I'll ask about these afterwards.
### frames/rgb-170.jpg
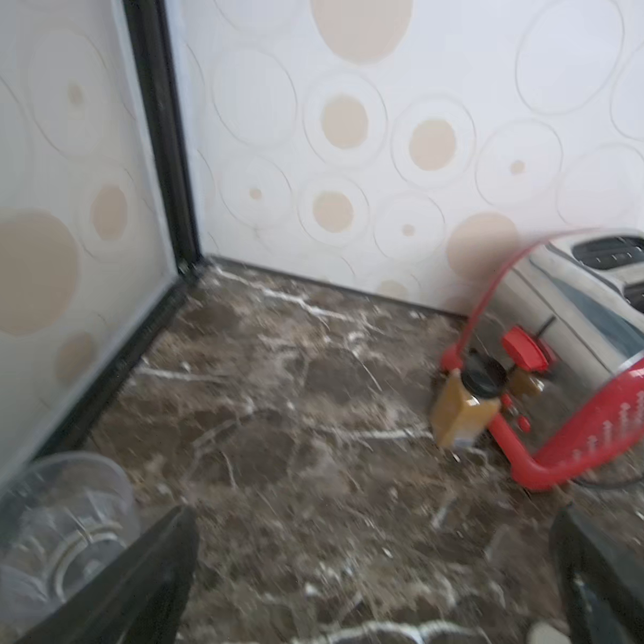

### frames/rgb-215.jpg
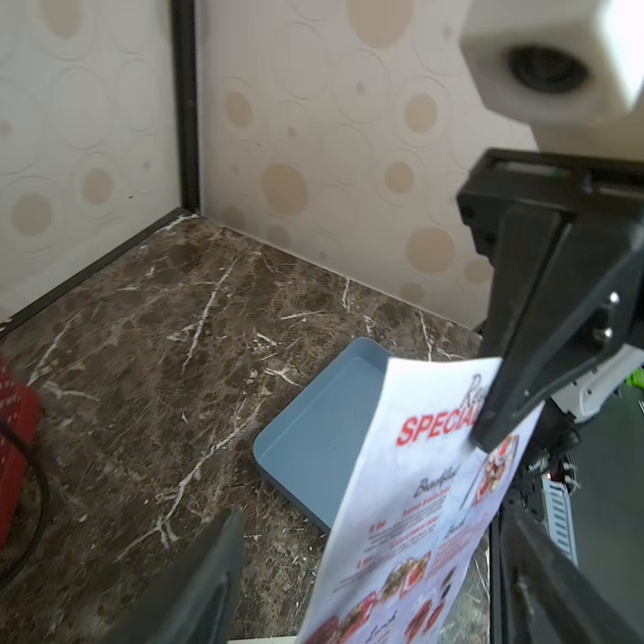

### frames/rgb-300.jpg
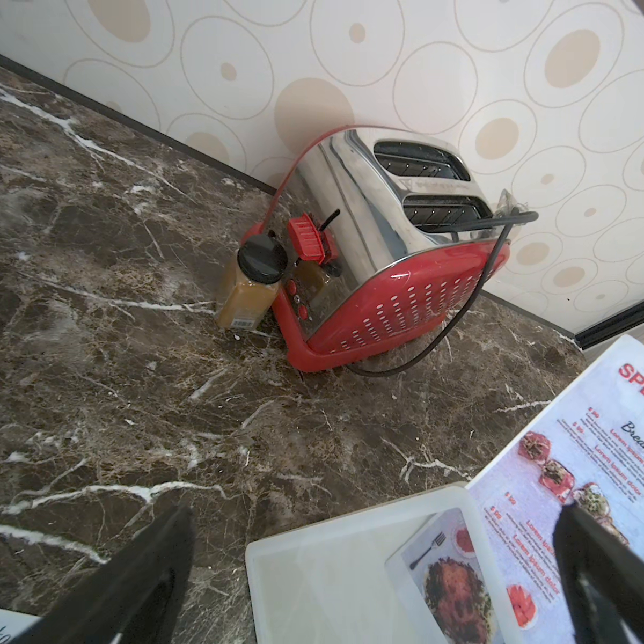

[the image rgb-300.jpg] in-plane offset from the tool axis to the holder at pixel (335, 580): Left: 2.5 centimeters, down: 16.7 centimeters.
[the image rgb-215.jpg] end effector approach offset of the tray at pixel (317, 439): 32.0 centimeters.
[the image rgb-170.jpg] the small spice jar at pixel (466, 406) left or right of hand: Right.
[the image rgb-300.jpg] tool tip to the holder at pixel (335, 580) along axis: 8.0 centimeters.
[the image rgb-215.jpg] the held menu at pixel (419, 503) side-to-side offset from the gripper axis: Right: 1.5 centimeters.
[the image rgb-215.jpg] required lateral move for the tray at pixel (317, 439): Left.
